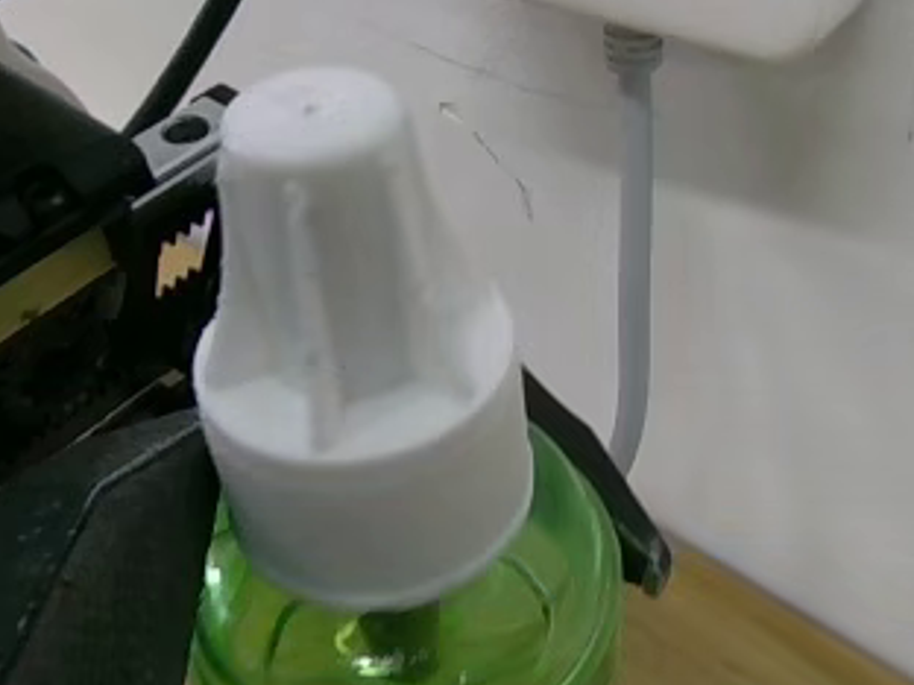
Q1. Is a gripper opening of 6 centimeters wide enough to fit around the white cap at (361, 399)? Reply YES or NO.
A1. YES

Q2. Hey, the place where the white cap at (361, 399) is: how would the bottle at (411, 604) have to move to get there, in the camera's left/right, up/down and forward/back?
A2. left 0.3 centimeters, then up 1.8 centimeters, then back 0.9 centimeters

